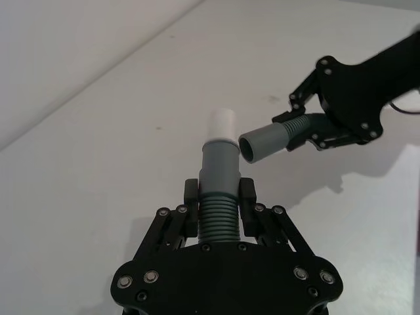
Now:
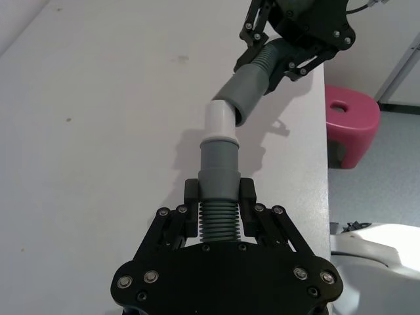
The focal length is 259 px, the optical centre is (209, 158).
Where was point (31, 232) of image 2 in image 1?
[106, 221]
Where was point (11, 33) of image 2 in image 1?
[132, 51]
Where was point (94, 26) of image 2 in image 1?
[199, 56]
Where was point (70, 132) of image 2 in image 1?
[159, 141]
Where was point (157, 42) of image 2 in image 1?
[252, 80]
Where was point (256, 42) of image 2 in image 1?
moved
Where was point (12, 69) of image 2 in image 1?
[125, 79]
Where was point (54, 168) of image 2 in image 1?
[139, 169]
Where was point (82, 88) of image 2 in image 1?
[177, 106]
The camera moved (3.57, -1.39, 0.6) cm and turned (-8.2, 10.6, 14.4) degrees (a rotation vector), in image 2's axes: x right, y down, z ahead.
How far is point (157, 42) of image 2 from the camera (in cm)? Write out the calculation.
Match in image 1: (252, 80)
Lens distortion: small
With the camera's turn undone = (252, 80) rotated by (8.2, -10.6, -14.4) degrees = (179, 36)
Disparity in x = 179 - 157 = 22 px
Pixels from centre = 179 - 209 = -30 px
Depth = (focal length * move right - pixels from centre * move ahead) / disparity = (259 * 3.57 - (-30) * 0.6) / 22 = (924.63 - (-18)) / 22 = 942.63 / 22 = 42.8 cm
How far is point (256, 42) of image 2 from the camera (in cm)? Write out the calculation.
Match in image 1: it moved, so can't triangulate
Depth: about 19.9 cm
